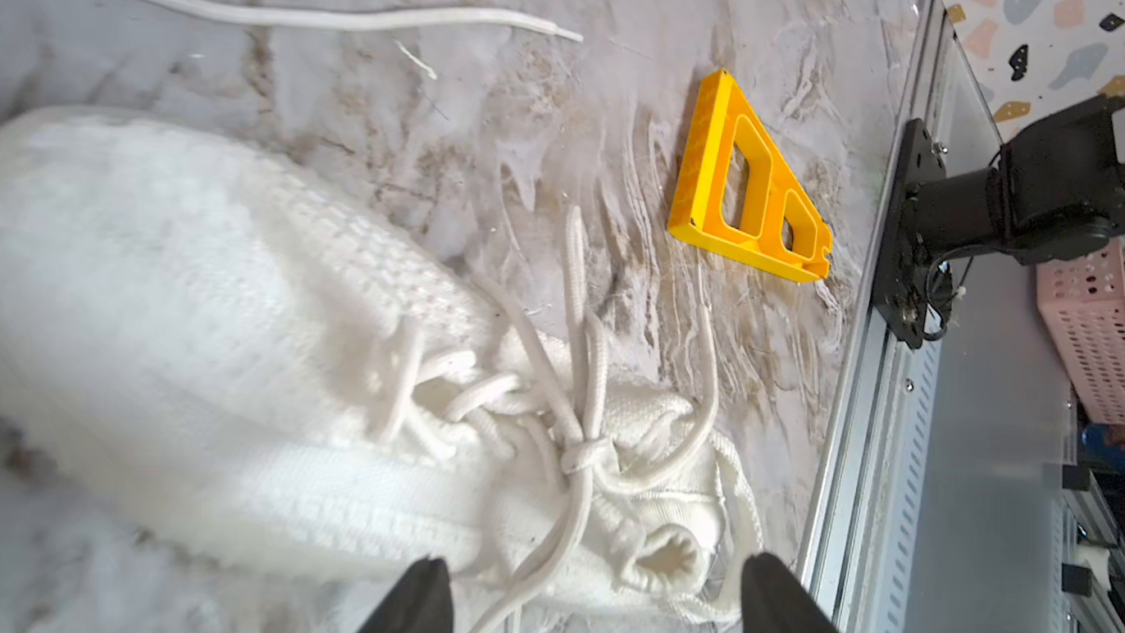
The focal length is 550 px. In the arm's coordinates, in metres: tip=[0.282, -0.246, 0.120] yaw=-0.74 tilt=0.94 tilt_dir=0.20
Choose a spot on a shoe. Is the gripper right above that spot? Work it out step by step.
Shoe: at (330, 412)
Going straight down, the gripper lands at: (442, 527)
Offset right in the picture ≈ -0.029 m
Offset up in the picture ≈ 0.027 m
Picture right, in the arm's axes = (cos(yaw), sin(yaw)) = (cos(-0.74), sin(-0.74)) = (0.738, -0.674)
Picture up, in the arm's axes = (-sin(yaw), cos(yaw)) = (0.674, 0.738)
Move = offset right × picture right + offset up × picture up = -0.029 × (0.738, -0.674) + 0.027 × (0.674, 0.738) = (-0.003, 0.039) m
New position = tip + move = (0.282, -0.246) + (-0.003, 0.039) = (0.279, -0.207) m
Length of the move = √((-0.003)² + 0.039²) = 0.039 m
Lined up (within 0.02 m)? 0.039 ≥ 0.02, so no
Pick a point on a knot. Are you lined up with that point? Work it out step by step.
Knot: at (593, 453)
Going straight down, the gripper lands at: (442, 527)
Offset right in the picture ≈ 0.028 m
Offset up in the picture ≈ 0.017 m
Picture right, in the arm's axes = (cos(yaw), sin(yaw)) = (cos(-0.74), sin(-0.74)) = (0.738, -0.674)
Picture up, in the arm's axes = (-sin(yaw), cos(yaw)) = (0.674, 0.738)
Move = offset right × picture right + offset up × picture up = 0.028 × (0.738, -0.674) + 0.017 × (0.674, 0.738) = (0.032, -0.006) m
New position = tip + move = (0.282, -0.246) + (0.032, -0.006) = (0.314, -0.252) m
Length of the move = √(0.032² + (-0.006)²) = 0.033 m
Lined up (within 0.02 m)? 0.033 ≥ 0.02, so no
